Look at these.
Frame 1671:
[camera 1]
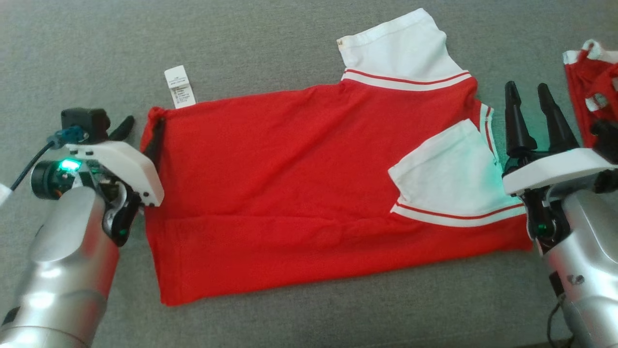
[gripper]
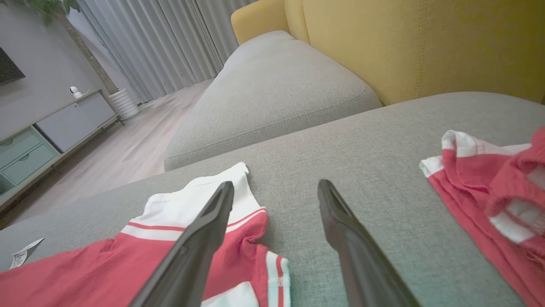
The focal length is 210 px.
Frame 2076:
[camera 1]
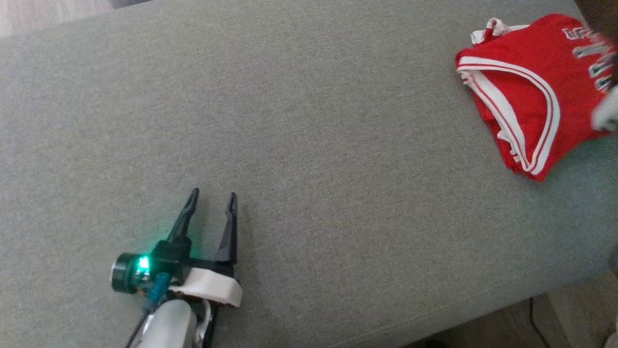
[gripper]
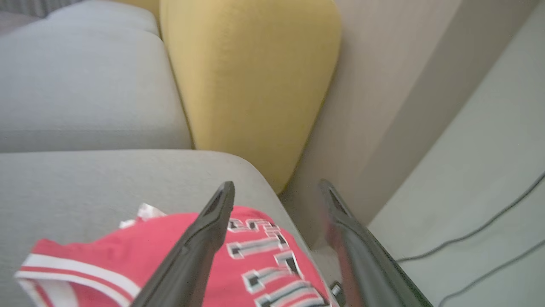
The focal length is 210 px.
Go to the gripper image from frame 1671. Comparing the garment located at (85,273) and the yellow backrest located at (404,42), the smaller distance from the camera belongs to the garment.
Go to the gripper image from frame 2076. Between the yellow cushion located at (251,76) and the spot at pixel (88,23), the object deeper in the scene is the spot at pixel (88,23).
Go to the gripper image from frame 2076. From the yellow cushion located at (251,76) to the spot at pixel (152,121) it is 25.6 cm.
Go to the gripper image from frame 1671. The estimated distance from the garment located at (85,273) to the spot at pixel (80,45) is 352.5 cm.
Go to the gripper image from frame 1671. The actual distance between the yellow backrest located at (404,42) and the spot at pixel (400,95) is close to 10.4 cm.
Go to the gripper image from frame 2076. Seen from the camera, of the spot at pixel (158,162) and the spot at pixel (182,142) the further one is the spot at pixel (182,142).
